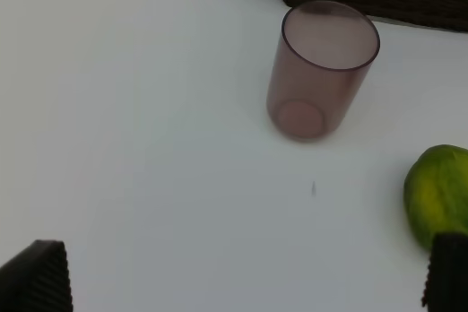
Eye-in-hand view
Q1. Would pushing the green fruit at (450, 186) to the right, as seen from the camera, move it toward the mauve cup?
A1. no

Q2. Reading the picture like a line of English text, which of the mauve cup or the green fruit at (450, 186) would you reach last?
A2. the green fruit

